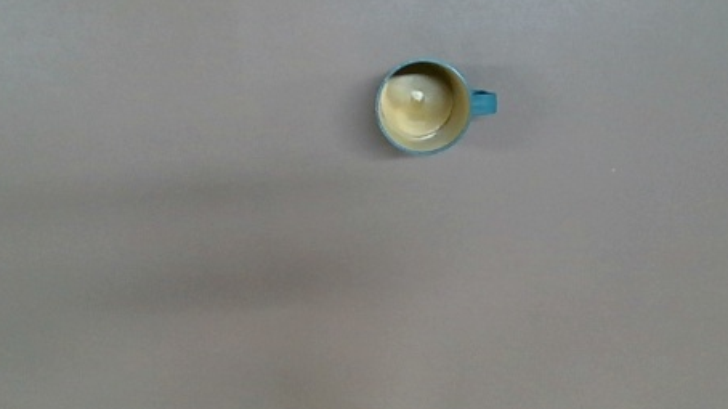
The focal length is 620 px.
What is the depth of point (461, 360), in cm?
68.6
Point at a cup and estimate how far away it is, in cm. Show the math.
Location: (425, 105)
Endpoints: (384, 136), (462, 76)
Apparent size = √((462 − 384)² + (136 − 76)²) = 98 px
Actual size ≈ 9.4 cm
Distance from the camera = focal length × actual size ÷ apparent size = 620 × 9.4 ÷ 98 = 59.5 cm
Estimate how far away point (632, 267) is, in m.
0.653
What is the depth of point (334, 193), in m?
0.648
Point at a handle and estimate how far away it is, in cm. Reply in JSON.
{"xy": [483, 101], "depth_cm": 59.9}
